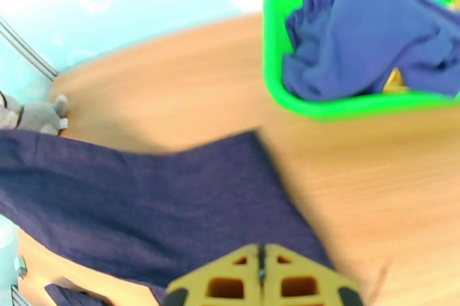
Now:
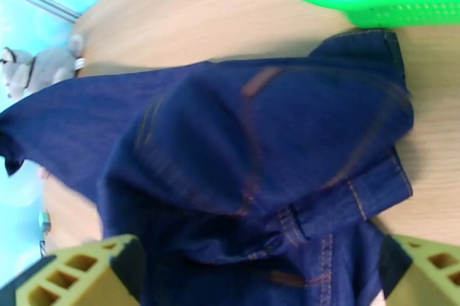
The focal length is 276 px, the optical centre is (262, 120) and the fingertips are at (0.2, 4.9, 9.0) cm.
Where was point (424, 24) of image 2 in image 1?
[360, 118]
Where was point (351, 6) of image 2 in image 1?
[315, 115]
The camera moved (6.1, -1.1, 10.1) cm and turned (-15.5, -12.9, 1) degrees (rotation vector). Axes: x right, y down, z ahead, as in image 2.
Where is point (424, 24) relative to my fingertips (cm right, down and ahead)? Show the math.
Match in image 1: (360, 118)
Lens distortion: too large to triangulate
Depth ≈ 20.2 cm
Right of the camera ≈ 14.6 cm
Down from the camera ≈ -8.7 cm
Offset = (right, down, depth) − fingertips = (14.6, -8.7, 20.2) − (0.2, 4.9, 9.0) = (14.4, -13.6, 11.2) cm
Would closing now pinch that exact spot? no
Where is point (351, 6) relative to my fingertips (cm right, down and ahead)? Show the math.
Match in image 1: (315, 115)
Lens distortion: too large to triangulate
Depth ≈ 15.0 cm
Right of the camera ≈ 5.4 cm
Down from the camera ≈ -6.9 cm
Offset = (right, down, depth) − fingertips = (5.4, -6.9, 15.0) − (0.2, 4.9, 9.0) = (5.2, -11.8, 6.0) cm
Would closing now pinch that exact spot? no
